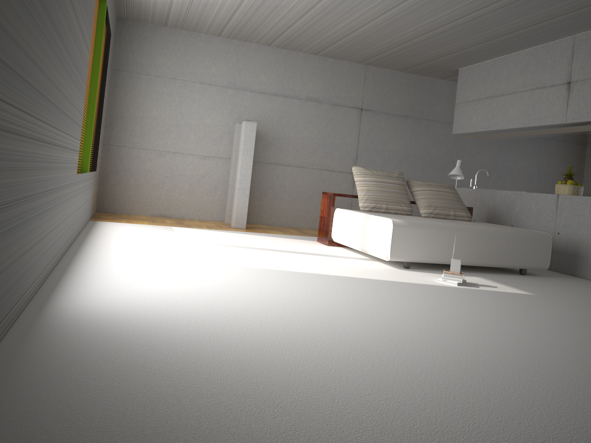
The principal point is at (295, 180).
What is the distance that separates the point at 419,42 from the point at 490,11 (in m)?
1.66

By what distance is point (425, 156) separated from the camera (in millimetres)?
10020

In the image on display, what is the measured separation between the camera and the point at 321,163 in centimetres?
935

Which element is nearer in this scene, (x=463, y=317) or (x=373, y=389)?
(x=373, y=389)

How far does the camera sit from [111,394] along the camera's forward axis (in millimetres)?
1754

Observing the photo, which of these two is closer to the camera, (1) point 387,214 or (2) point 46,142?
(2) point 46,142

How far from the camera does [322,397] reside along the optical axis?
1.91 meters

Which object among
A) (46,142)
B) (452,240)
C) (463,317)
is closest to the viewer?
(46,142)

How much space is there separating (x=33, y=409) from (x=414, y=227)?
4377mm

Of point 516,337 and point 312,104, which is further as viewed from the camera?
point 312,104

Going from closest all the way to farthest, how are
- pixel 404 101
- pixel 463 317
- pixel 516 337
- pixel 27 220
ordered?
1. pixel 27 220
2. pixel 516 337
3. pixel 463 317
4. pixel 404 101

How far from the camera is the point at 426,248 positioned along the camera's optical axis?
5477 mm

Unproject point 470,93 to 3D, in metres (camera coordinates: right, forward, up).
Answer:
(3.00, 8.78, 1.50)

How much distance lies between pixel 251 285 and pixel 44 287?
139 cm

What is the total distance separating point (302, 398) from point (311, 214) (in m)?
7.43

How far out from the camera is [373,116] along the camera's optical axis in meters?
9.65

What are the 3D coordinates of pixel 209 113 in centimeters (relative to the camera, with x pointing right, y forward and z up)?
(-146, 870, 114)

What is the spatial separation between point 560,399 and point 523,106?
6177mm

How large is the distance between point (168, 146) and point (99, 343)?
651 cm

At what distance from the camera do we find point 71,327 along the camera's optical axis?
7.91ft

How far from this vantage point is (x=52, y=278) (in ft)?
11.0

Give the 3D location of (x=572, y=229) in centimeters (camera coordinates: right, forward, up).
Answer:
(353, 649, -63)

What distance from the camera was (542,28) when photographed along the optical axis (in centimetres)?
666
